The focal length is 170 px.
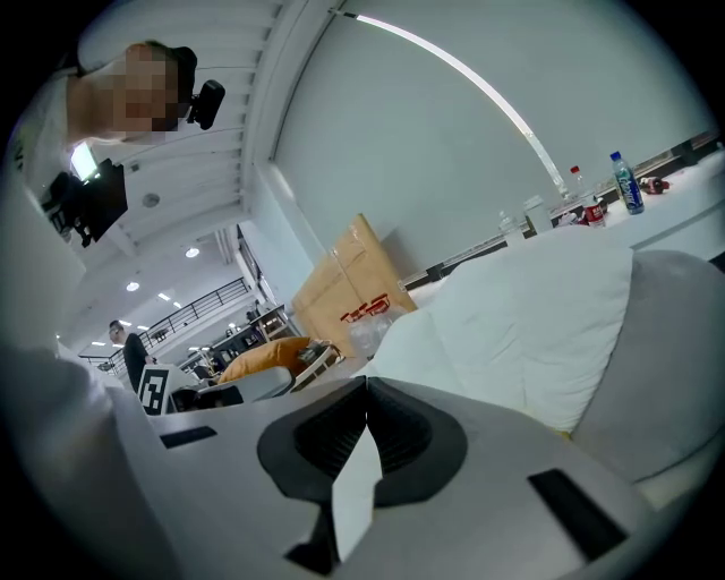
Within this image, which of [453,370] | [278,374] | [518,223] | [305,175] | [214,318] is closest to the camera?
[278,374]

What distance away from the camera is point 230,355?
8.387ft

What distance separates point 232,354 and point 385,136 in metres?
3.749

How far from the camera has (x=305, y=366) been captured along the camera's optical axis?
83.8 centimetres

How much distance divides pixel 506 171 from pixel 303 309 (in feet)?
8.653

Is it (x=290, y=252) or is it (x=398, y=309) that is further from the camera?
(x=290, y=252)

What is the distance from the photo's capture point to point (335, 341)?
2084 mm

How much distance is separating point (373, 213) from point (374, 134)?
0.565 m

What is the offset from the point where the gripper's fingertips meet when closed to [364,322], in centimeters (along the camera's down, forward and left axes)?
(13.1, 93.9, 0.0)

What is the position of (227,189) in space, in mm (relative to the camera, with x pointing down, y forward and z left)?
(-1665, 2056, 2230)

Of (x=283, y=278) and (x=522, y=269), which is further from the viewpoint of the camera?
(x=283, y=278)

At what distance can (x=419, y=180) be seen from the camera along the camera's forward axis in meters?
0.888

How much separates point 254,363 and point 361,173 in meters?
1.380

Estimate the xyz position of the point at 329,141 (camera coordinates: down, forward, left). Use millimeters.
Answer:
(-1277, 1140, 305)

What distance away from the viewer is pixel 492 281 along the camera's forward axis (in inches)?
13.33

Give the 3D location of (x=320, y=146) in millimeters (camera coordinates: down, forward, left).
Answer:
(-1312, 1229, 406)

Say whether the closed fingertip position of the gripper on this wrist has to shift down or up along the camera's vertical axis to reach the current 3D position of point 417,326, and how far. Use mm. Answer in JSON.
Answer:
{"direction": "down", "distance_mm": 51}

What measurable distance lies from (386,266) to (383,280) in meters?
0.102

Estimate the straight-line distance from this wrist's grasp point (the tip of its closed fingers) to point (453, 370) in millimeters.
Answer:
402

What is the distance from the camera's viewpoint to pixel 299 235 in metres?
1.778

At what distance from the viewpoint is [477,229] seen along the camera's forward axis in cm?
80.2

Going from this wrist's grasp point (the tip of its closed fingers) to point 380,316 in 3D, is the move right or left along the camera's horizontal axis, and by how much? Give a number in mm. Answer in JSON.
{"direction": "right", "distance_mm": 84}

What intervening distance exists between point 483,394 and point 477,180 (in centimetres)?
93.8

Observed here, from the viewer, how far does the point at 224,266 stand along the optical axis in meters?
6.013

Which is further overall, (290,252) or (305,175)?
(290,252)

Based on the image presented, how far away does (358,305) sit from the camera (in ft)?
4.628

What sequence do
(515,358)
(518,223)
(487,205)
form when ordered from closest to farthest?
(515,358) < (518,223) < (487,205)
